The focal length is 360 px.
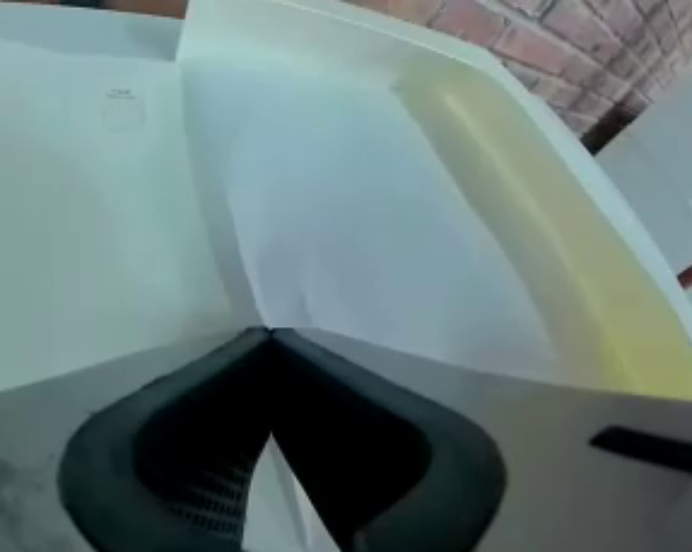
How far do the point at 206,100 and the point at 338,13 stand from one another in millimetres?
87

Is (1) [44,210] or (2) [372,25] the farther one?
(2) [372,25]

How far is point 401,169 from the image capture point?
20.2cm

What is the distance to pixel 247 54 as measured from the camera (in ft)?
0.530

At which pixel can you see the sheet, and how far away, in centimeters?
(324, 201), 16.6 centimeters

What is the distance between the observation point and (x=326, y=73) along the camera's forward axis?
0.193m

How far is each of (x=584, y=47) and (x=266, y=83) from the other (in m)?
0.589

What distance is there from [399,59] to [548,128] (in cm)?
10.0

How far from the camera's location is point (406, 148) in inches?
8.32

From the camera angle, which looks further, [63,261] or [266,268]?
[266,268]

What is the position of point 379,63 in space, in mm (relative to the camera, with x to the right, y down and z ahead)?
(26, -126, 198)

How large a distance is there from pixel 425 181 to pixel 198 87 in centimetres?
13.5

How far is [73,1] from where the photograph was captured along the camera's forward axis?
138 mm

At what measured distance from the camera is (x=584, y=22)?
16.40 inches

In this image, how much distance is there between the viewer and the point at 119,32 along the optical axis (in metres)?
0.142

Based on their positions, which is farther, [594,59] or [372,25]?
[594,59]

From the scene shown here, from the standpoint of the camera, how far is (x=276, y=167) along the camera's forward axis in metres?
0.160

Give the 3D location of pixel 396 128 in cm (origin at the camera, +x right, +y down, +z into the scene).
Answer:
(3.4, -8.8, 21.4)
